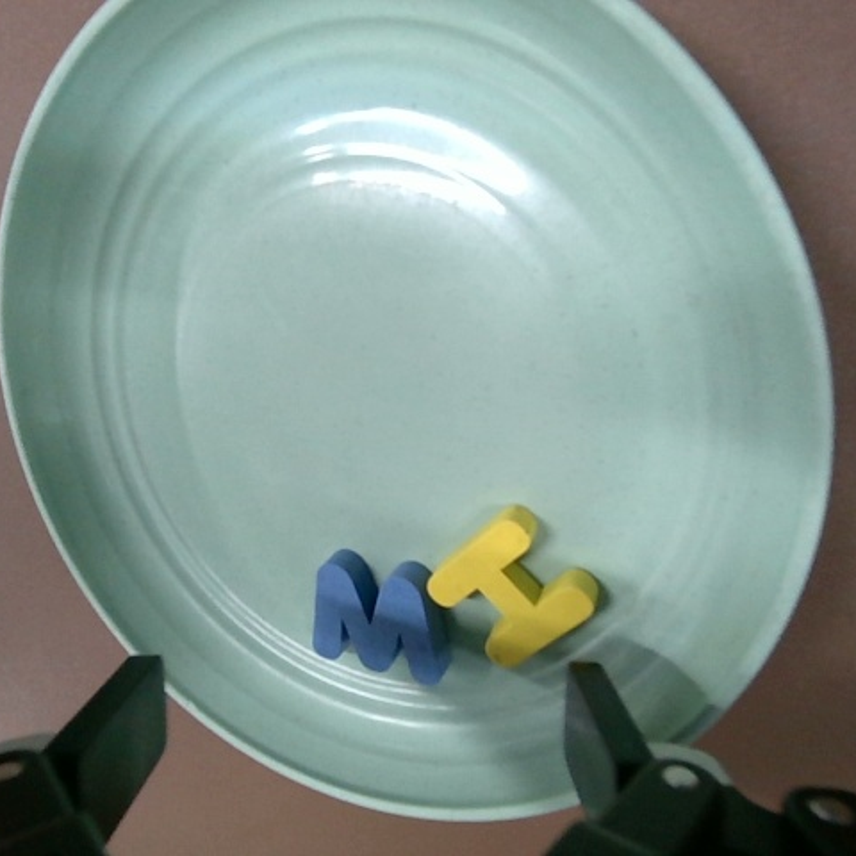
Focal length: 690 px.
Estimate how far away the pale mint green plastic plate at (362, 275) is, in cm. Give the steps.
Actual size ≈ 18.6 cm
Opposite edges: (11, 410), (830, 410)
Size in pixels = 830 - 11 = 819 px
Depth = focal length * actual size / size in pixels = 690 * 18.6 / 819 = 15.7 cm
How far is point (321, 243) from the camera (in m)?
0.16
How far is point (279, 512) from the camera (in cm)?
18.9
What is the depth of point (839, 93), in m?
0.12
